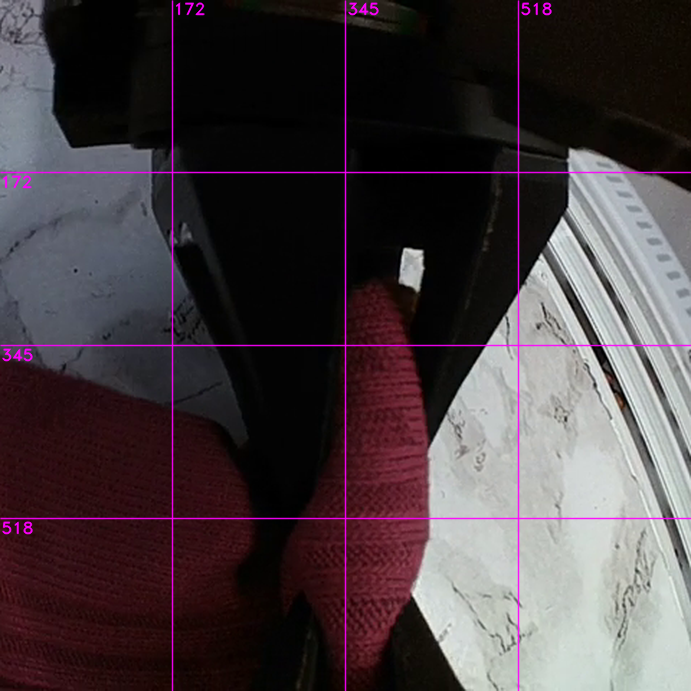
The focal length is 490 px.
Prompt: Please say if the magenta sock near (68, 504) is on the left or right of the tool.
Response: left

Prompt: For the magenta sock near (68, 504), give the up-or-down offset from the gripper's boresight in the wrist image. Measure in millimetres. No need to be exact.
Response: up 25 mm

